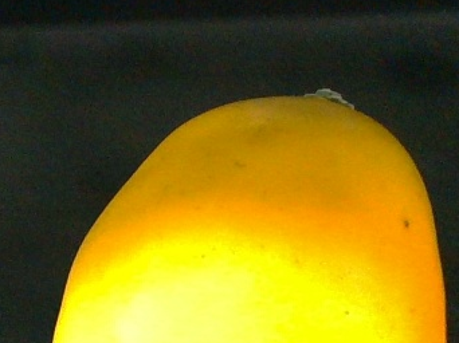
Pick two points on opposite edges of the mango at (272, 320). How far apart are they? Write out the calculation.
Physical size ≈ 5.3 cm
Edge pixels: (58, 320), (443, 320)
Size in the image = 443 − 58 = 385 px
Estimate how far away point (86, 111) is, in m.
0.519
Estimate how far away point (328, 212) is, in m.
0.069
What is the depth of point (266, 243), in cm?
6.7
